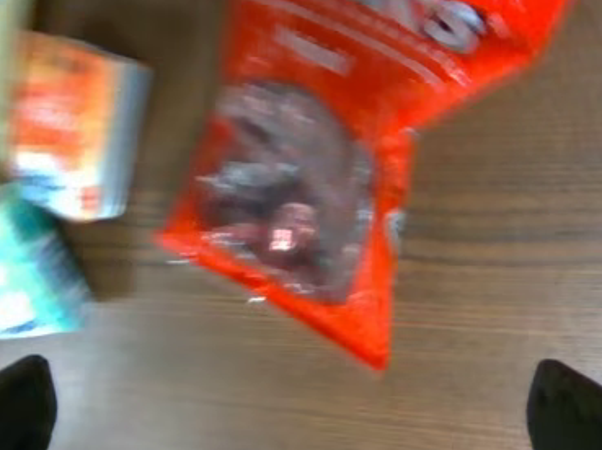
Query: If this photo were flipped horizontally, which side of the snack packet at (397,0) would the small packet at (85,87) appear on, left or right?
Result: right
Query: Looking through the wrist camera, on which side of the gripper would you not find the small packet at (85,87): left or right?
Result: right
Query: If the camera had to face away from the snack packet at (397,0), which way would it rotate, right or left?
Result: left
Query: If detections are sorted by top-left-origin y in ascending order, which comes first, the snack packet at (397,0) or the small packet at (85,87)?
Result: the snack packet
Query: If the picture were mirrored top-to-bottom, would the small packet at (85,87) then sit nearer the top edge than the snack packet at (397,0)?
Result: yes
